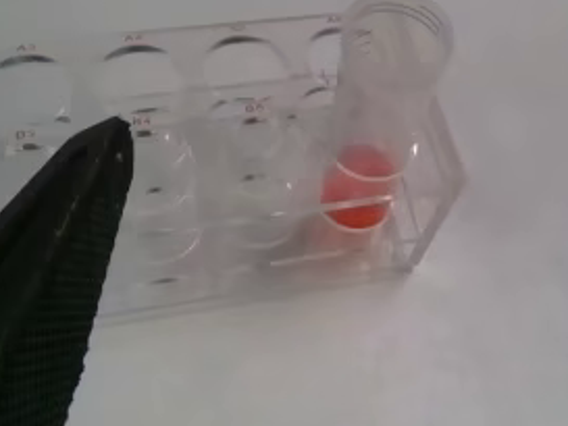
### between the spot at (215, 115) and the spot at (350, 331) which is further from camera
Looks like the spot at (350, 331).

### Quick check: how far is the spot at (531, 40) from the spot at (523, 208)?
approx 10.2cm

### Work out how far the spot at (479, 21) is from the camera's viewpoint.
34.1cm.

### Work out how far the spot at (531, 40) is from the camera's viewpoint.
That's 33.7cm.

